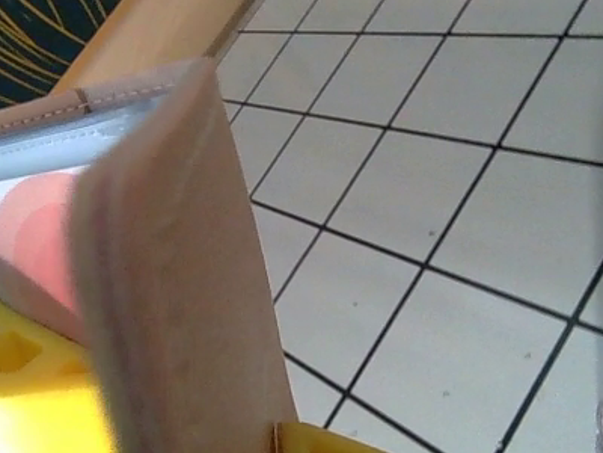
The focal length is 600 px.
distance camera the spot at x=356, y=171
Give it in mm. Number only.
494
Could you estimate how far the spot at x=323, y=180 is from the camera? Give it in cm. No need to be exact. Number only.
51
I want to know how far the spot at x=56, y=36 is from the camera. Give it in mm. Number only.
676
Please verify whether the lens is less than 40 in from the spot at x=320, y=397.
Yes.
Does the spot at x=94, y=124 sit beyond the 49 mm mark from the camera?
Yes.
